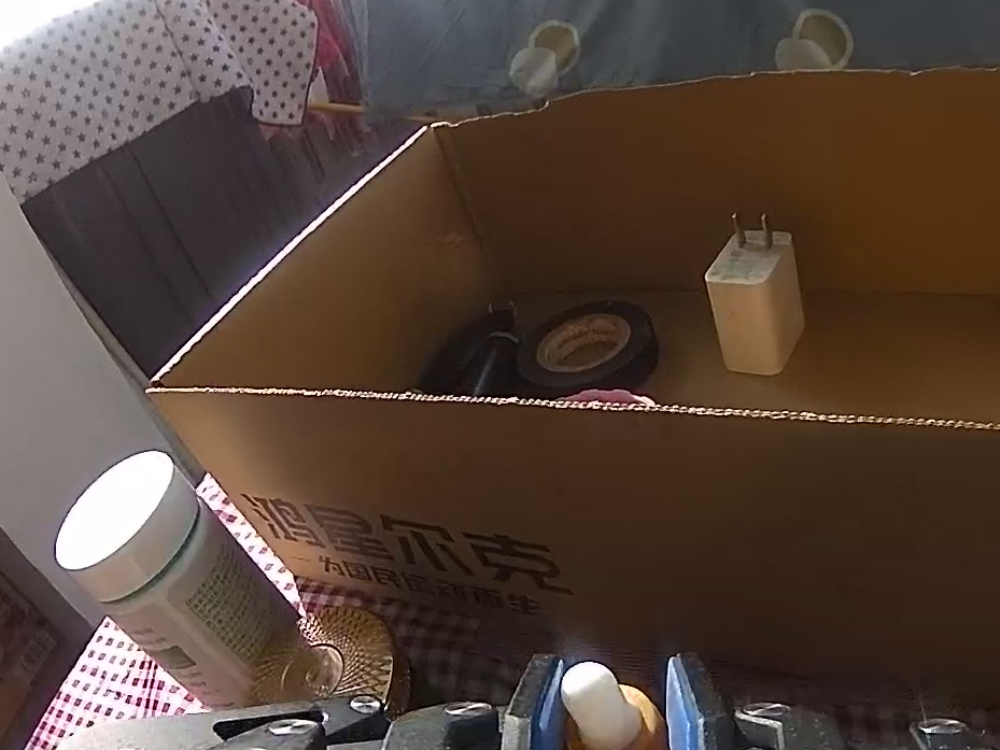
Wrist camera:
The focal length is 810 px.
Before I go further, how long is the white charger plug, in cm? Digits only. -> 6.0
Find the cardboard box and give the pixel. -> (732, 566)
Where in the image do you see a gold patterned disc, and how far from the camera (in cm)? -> (334, 663), 22.0 centimetres
